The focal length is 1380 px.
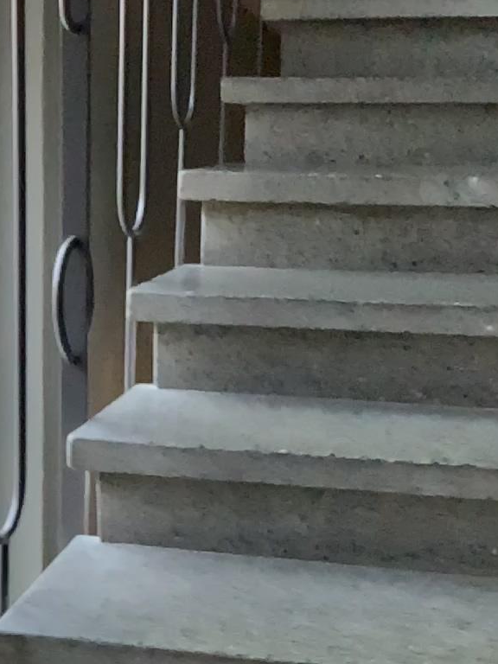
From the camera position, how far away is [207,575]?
1.82 metres

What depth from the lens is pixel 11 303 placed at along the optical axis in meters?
2.88

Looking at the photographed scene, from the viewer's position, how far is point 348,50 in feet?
9.63

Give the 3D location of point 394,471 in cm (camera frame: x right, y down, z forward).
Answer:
(19, 19, 184)

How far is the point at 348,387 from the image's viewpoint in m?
2.16

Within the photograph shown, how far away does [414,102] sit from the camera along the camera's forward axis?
108 inches

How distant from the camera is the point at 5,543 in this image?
296 centimetres

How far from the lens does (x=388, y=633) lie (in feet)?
5.42

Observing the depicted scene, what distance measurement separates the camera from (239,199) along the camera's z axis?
99.5 inches

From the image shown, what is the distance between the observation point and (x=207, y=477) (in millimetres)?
1880
